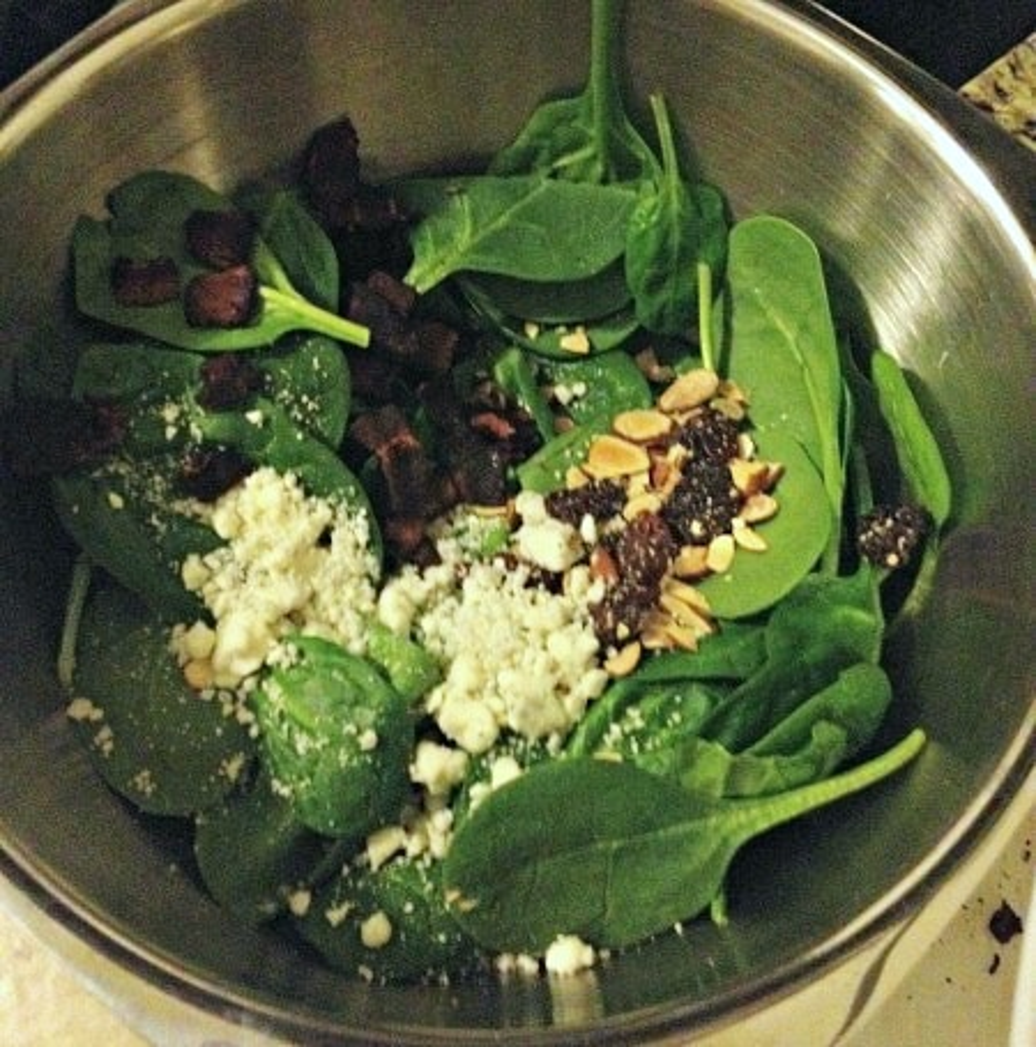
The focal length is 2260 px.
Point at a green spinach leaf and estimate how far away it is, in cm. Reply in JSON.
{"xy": [611, 847], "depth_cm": 46.2}
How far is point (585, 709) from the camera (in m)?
0.494
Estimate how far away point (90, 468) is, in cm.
50.1
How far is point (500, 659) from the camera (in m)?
0.492
